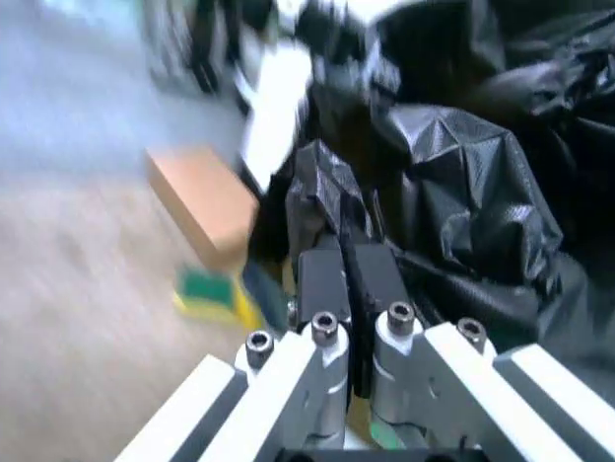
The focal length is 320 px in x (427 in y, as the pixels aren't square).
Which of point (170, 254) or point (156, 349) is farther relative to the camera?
point (170, 254)

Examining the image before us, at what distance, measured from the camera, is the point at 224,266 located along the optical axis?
29.06 inches

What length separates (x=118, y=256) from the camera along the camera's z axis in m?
0.641

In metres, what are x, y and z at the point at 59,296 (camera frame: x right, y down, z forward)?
(-0.424, 0.084, 0.541)

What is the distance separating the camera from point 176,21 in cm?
115.4

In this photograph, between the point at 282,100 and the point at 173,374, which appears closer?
the point at 173,374

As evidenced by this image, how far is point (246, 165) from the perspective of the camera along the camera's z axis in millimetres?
980

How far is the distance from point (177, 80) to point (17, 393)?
101.7cm

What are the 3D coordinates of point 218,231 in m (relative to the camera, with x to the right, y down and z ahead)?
(-0.199, 0.001, 0.715)

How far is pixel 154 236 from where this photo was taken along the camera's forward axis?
712 millimetres

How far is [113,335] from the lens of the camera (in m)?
0.535

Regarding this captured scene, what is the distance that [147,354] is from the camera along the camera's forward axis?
536 millimetres

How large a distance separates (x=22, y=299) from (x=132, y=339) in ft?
0.577

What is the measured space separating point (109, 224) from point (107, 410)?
331 millimetres

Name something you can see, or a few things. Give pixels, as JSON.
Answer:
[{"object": "crumpled garbage bag", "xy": [456, 184]}]

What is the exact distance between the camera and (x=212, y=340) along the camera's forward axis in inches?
23.74

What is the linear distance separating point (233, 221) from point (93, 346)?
0.337 meters

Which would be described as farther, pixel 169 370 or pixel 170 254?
pixel 170 254
